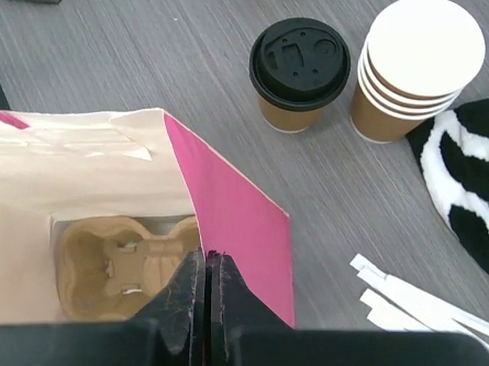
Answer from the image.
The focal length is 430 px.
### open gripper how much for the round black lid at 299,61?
8.7 cm

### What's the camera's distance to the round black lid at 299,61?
37.0 cm

